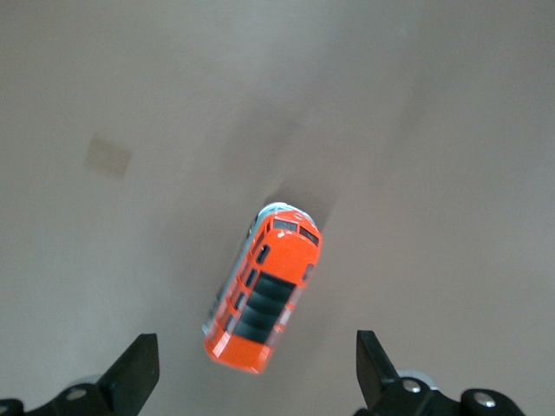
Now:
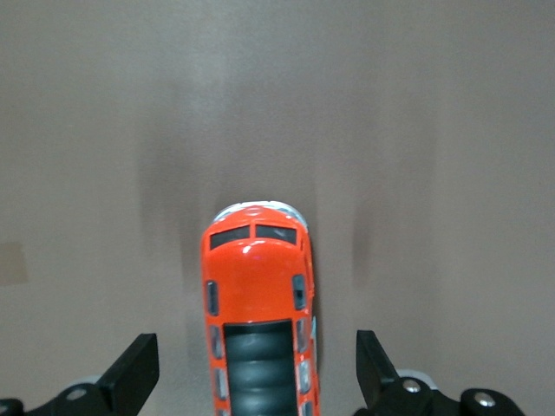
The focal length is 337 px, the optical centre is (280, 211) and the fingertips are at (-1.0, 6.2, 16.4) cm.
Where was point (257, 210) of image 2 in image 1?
[300, 216]
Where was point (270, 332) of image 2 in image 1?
[281, 285]
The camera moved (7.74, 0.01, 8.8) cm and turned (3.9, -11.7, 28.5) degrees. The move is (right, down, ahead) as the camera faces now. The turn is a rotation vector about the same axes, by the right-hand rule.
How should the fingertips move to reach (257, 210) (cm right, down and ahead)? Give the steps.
In image 1: (300, 216)
Lens distortion: small
Without the rotation = (300, 216) rotated by (-3.9, 11.7, -28.5) degrees = (374, 211)
Disparity in x = 374 - 257 = 117 px
Pixels from centre = 374 - 280 = 94 px
Depth = (focal length * move right - pixels from centre * move ahead) / disparity = (337 * 7.74 - 94 * 8.8) / 117 = (2608.38 - 827.2) / 117 = 1781.18 / 117 = 15.2 cm
Right of the camera = (x - centre x) * depth / focal length = (257 - 280) * 15.2 / 337 = -1.0 cm
Down from the camera = (y - centre y) * depth / focal length = (210 - 211) * 15.2 / 337 = 0.0 cm
Offset = (right, down, depth) - fingertips = (-1.0, 0.0, 15.2) - (-1.0, 6.2, 16.4) = (0.0, -6.2, -1.2) cm
If I closed now, would that point be between the fingertips? no
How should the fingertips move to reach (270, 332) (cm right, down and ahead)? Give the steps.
In image 1: (281, 285)
Lens distortion: small
Without the rotation = (281, 285) rotated by (-3.9, 11.7, -28.5) degrees = (392, 284)
Disparity in x = 392 - 270 = 122 px
Pixels from centre = 392 - 280 = 112 px
Depth = (focal length * move right - pixels from centre * move ahead) / disparity = (337 * 7.74 - 112 * 8.8) / 122 = (2608.38 - 985.6) / 122 = 1622.78 / 122 = 13.3 cm
Right of the camera = (x - centre x) * depth / focal length = (270 - 280) * 13.3 / 337 = -0.4 cm
Down from the camera = (y - centre y) * depth / focal length = (332 - 211) * 13.3 / 337 = 4.8 cm
Offset = (right, down, depth) - fingertips = (-0.4, 4.8, 13.3) - (-1.0, 6.2, 16.4) = (0.6, -1.4, -3.1) cm
If I closed now, would that point be between the fingertips? maybe
